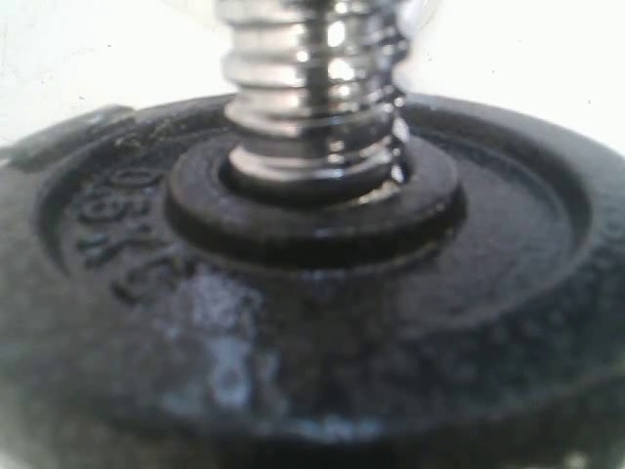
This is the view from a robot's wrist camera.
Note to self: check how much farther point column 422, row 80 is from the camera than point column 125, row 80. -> My estimate is 1.2in.
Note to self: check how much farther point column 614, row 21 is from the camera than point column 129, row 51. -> My estimate is 2.3in.
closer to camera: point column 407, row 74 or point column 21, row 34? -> It's point column 21, row 34.
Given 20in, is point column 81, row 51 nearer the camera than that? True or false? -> true
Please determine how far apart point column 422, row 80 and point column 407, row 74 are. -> I get 0.3in.
